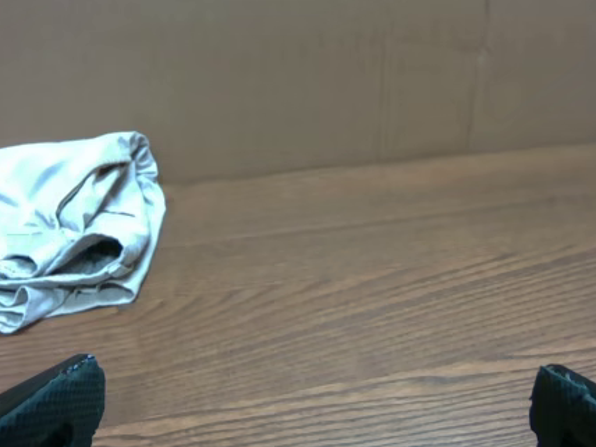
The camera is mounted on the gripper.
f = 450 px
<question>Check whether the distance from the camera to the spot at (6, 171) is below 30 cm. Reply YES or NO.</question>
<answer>NO.</answer>
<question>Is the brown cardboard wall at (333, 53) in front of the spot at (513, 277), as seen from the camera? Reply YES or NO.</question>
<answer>NO.</answer>
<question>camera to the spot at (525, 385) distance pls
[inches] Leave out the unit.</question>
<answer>11.8</answer>
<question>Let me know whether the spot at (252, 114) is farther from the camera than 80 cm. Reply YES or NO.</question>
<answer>NO.</answer>
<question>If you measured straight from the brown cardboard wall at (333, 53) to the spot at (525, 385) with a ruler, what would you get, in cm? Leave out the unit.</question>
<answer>43.6</answer>
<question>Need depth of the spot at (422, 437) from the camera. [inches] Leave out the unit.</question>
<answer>10.6</answer>
